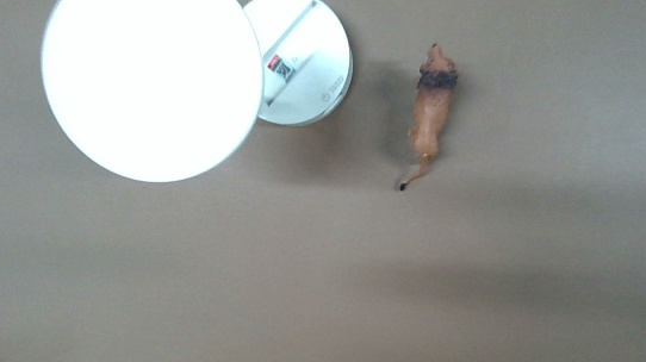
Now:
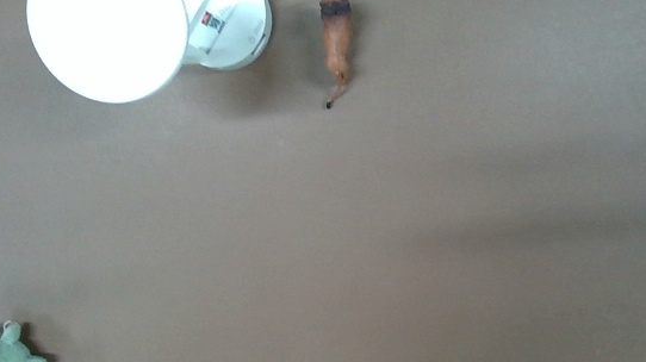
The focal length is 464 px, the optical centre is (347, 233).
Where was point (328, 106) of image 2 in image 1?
[401, 187]
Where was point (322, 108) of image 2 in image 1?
[393, 189]
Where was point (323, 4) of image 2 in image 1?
[426, 71]
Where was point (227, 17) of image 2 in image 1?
[299, 65]
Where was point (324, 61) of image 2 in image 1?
[411, 137]
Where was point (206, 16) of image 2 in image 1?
[275, 60]
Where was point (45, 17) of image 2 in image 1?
[66, 54]
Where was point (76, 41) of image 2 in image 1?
[103, 92]
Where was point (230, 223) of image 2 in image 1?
[258, 304]
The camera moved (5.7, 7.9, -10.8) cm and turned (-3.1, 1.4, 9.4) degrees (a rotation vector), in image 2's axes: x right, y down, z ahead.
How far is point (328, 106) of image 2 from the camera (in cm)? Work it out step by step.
In image 1: (401, 187)
Lens distortion: small
With the camera's turn undone = (401, 187) rotated by (3.1, -1.4, -9.4) degrees = (380, 154)
Shift in x = 380 - 328 = 52 px
Pixels from centre = 380 - 347 = 33 px
Depth = (focal length * move right - pixels from centre * move ahead) / shift = (464 * 5.7 - 33 * (-10.8)) / 52 = (2644.8 - (-356.4)) / 52 = 3001.2 / 52 = 57.7 cm
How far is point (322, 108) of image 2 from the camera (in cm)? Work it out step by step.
In image 1: (393, 189)
Lens distortion: small
With the camera's turn undone = (393, 189) rotated by (3.1, -1.4, -9.4) degrees = (372, 158)
Shift in x = 372 - 322 = 50 px
Pixels from centre = 372 - 347 = 25 px
Depth = (focal length * move right - pixels from centre * move ahead) / shift = (464 * 5.7 - 25 * (-10.8)) / 50 = (2644.8 - (-270)) / 50 = 2914.8 / 50 = 58.3 cm
